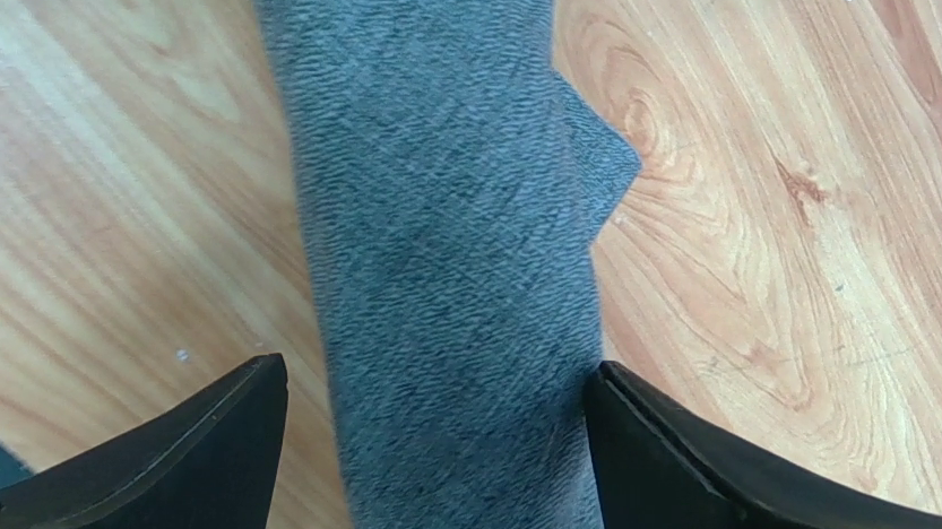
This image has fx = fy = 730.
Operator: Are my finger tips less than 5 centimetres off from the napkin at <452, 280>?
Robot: Yes.
